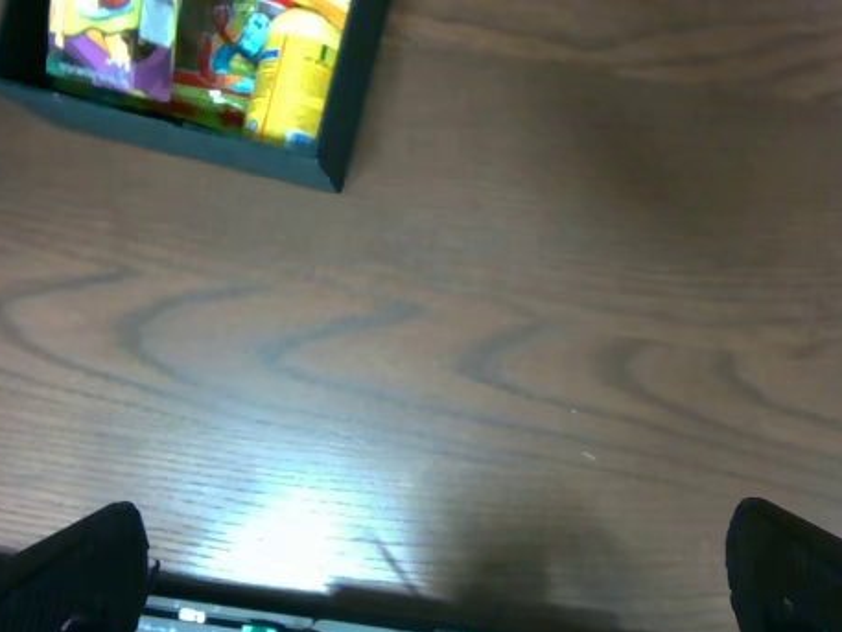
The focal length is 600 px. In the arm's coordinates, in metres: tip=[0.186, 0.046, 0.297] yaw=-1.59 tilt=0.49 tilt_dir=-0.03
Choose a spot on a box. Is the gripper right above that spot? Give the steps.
Box: pixel (17, 76)
Spot straight below the gripper: (428, 408)
Offset right in the picture ≈ -0.257 m
Offset up in the picture ≈ 0.207 m
Picture right, in the arm's axes = (cos(yaw), sin(yaw)) = (cos(-1.59), sin(-1.59)) = (-0.019, -1.000)
Picture up, in the arm's axes = (-sin(yaw), cos(yaw)) = (1.000, -0.019)
Move = offset right × picture right + offset up × picture up = -0.257 × (-0.019, -1.000) + 0.207 × (1.000, -0.019) = (0.212, 0.253) m
New position = tip + move = (0.186, 0.046) + (0.212, 0.253) = (0.398, 0.299) m
Length of the move = √(0.212² + 0.253²) = 0.330 m
Lined up (within 0.02 m)? 0.330 ≥ 0.02, so no
